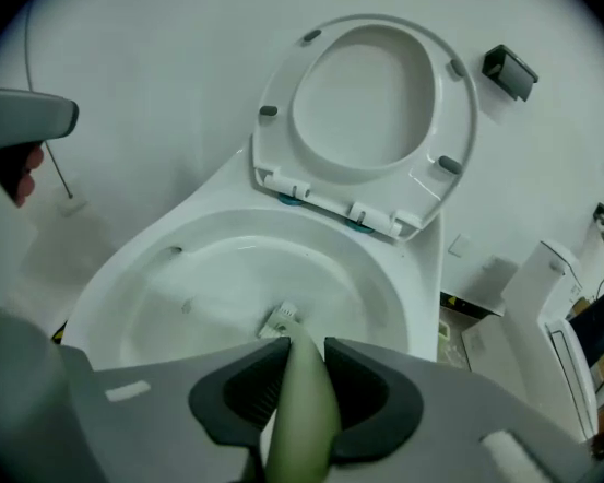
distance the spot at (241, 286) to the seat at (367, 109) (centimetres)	37
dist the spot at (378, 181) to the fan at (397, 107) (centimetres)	no fan visible
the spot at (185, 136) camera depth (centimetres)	57
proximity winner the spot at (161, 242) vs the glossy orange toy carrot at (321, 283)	can't see any glossy orange toy carrot
